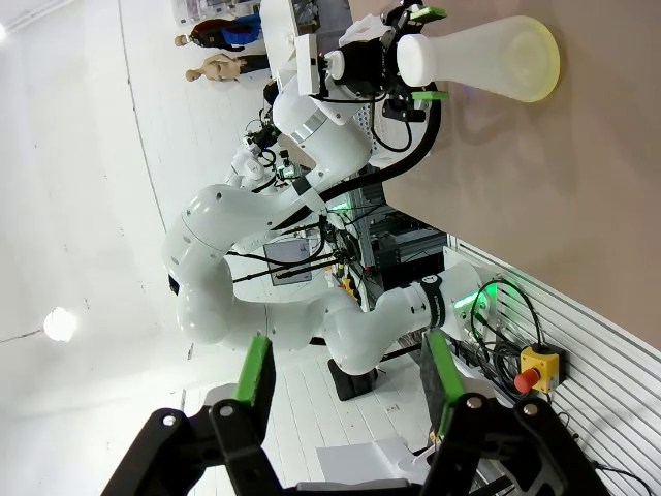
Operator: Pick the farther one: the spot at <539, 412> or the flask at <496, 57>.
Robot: the flask at <496, 57>
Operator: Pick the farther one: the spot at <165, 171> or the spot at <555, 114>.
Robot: the spot at <165, 171>
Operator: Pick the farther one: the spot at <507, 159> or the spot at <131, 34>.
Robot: the spot at <131, 34>
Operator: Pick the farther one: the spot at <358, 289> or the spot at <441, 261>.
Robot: the spot at <441, 261>
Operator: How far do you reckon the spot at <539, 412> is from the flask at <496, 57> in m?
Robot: 0.33 m
